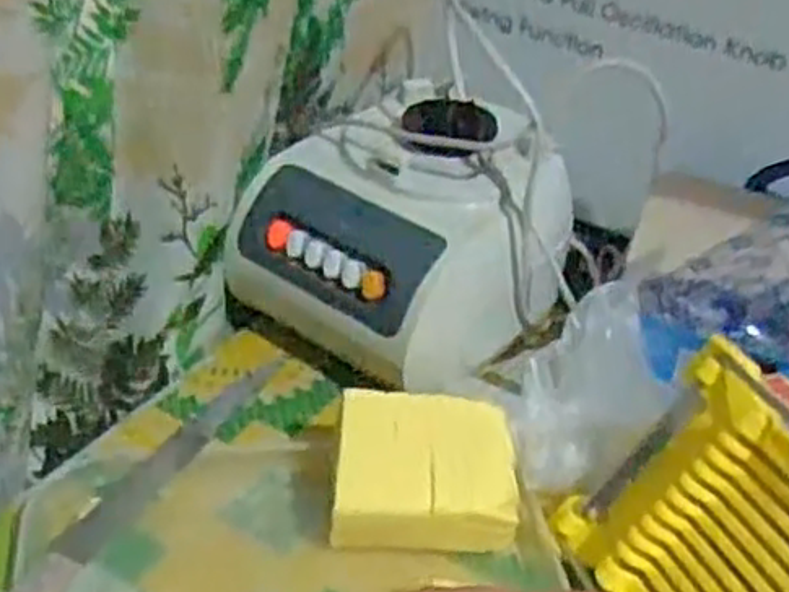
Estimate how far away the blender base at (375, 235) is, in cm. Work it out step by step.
Edge pixels: (226, 235), (572, 235)
True size ≈ 20.0 cm
Size in the image = 572 - 226 = 346 px
Focal length ≈ 1070 px
Depth = focal length × true size / size in the image = 1070 × 20.0 / 346 = 61.8 cm
